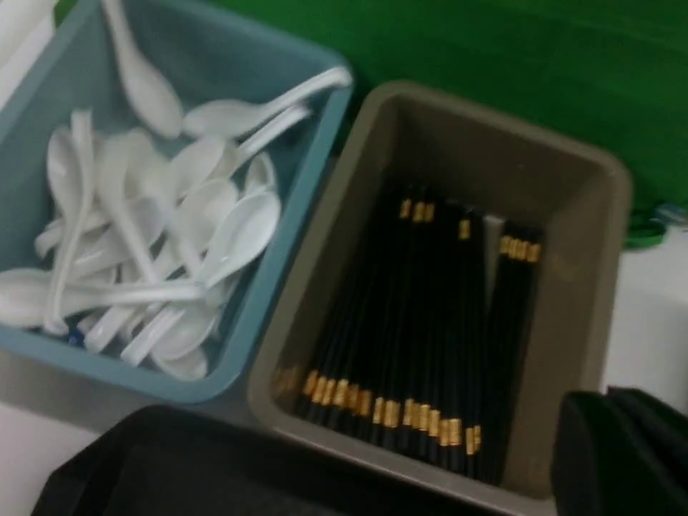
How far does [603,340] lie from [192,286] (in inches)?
11.93

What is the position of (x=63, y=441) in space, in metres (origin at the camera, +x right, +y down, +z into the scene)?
(-0.203, 0.134, 0.480)

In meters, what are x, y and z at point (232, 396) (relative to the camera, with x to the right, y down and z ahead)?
(-0.085, 0.106, 0.499)

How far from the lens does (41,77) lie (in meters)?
0.500

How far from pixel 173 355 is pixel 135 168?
0.161m

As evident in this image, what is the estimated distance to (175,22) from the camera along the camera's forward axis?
0.559 m

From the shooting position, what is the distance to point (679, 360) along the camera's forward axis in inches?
22.22

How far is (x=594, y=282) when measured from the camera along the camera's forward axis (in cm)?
49.1

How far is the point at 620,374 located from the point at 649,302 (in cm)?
8.3

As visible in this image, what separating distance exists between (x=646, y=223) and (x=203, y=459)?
45.0 cm

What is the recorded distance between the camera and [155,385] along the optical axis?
0.420 metres

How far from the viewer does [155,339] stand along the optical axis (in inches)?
19.20

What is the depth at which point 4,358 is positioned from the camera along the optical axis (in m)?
0.507

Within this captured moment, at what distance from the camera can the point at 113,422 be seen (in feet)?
1.602

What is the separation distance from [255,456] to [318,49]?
33.0 centimetres

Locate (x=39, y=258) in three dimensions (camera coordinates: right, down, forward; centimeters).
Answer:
(-24.8, 0.0, 54.2)

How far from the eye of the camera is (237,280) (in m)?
0.524

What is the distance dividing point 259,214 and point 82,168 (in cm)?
14.3
